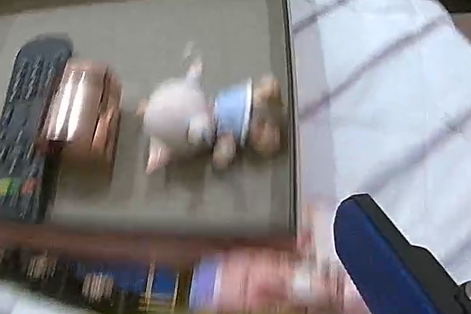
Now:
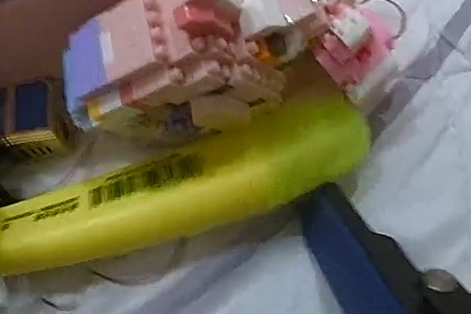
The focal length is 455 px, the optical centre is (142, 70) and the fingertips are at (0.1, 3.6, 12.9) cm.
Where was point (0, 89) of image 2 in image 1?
[146, 264]
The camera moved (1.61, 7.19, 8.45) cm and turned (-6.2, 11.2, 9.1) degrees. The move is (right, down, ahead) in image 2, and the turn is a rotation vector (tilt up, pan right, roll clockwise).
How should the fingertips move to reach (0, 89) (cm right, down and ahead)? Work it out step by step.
In image 1: (146, 264)
Lens distortion: too large to triangulate
Depth ≈ 13.5 cm
Right of the camera ≈ -4.4 cm
Down from the camera ≈ 0.6 cm
Offset = (right, down, depth) − fingertips = (-4.4, 0.6, 13.5) − (0.1, 3.6, 12.9) = (-4.5, -3.0, 0.6) cm
If I closed now, would that point be between the fingertips? no
